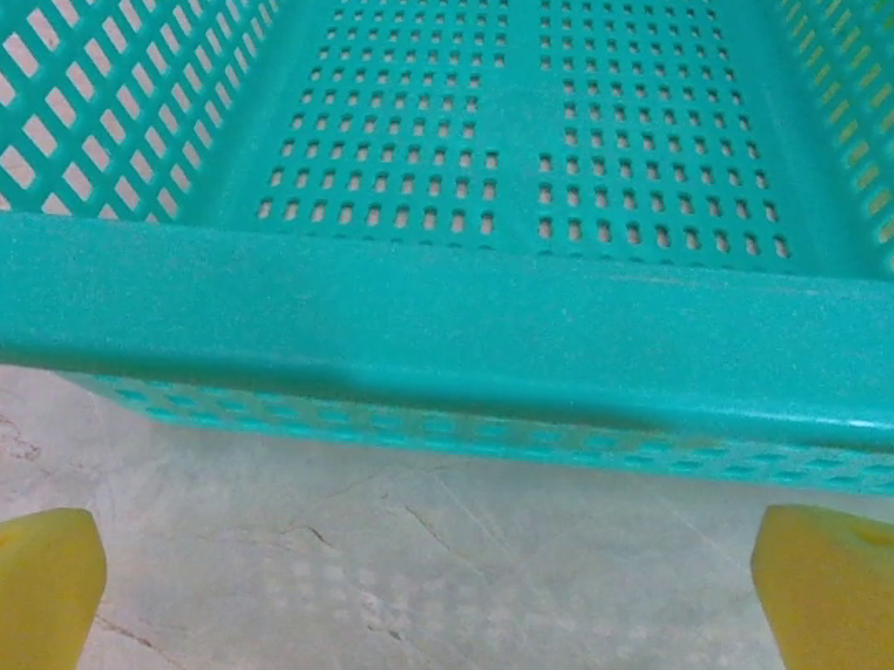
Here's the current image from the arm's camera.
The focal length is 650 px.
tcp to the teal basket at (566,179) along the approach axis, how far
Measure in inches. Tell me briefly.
5.6 inches forward.
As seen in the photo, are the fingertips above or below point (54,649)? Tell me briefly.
In the photo, the fingertips are above point (54,649).
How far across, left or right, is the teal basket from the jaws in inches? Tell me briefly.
Should be 1.9 inches to the right.
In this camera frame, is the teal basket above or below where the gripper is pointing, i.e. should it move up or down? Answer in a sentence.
Camera frame says up.
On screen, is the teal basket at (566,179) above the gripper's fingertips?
Yes.
